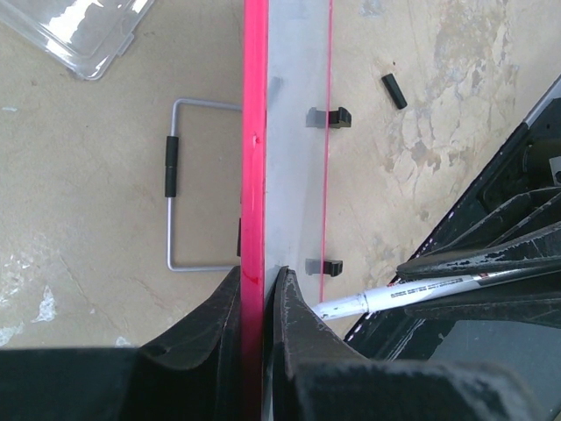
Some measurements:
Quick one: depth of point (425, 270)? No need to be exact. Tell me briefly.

In camera coordinates, point (425, 270) has a depth of 16cm.

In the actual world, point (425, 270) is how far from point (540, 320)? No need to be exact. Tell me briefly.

distance from point (425, 270) to point (540, 320) is roughly 4cm

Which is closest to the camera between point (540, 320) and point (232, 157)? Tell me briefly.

Looking at point (540, 320) and point (232, 157), what sits nearer the lens is point (540, 320).

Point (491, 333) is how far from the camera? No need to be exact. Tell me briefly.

The depth of point (491, 333) is 50cm.

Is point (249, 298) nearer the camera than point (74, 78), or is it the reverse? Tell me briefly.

Out of point (249, 298) and point (74, 78), closest to the camera is point (249, 298).

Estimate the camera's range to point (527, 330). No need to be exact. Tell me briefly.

Point (527, 330) appears at a camera distance of 53cm.

